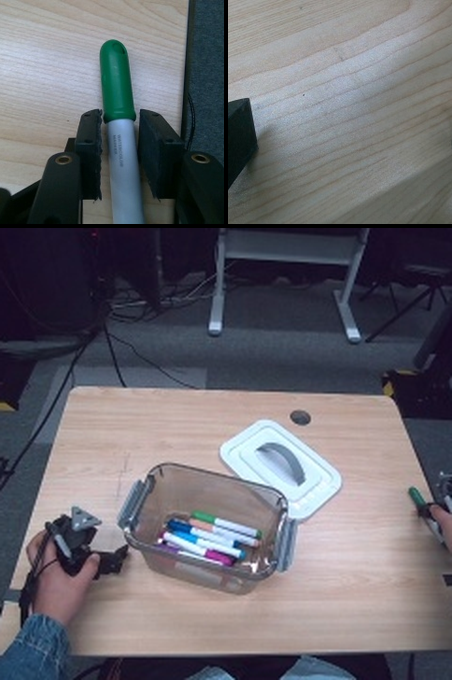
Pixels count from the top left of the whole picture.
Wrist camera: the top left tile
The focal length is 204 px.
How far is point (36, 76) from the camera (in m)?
0.122
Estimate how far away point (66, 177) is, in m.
0.060
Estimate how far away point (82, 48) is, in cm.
12.8
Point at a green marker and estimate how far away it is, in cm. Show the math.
Location: (117, 88)
Opposite edges: (108, 133), (134, 131)
Size in pixels = √((134 - 108)² + (133 - 131)²) = 26 px
Real size ≈ 1.1 cm
Distance = focal length · real size / size in pixels = 204 · 1.1 / 26 = 8.6 cm
